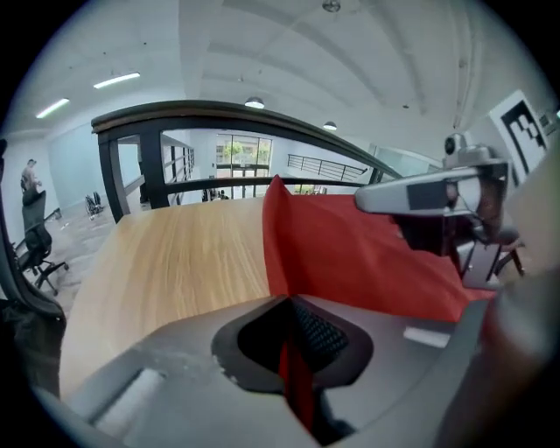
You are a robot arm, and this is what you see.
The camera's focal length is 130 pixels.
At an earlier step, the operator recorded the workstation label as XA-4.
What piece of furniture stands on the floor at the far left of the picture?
A black office chair
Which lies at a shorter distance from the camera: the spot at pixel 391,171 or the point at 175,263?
The point at 175,263.
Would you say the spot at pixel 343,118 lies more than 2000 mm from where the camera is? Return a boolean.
True
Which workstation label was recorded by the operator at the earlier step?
XA-4
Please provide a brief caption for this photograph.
A robotic gripper holds part of a red cloth over a wooden tabletop in a bright, open room.
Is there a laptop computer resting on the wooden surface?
No, there is no laptop computer on the wooden surface.
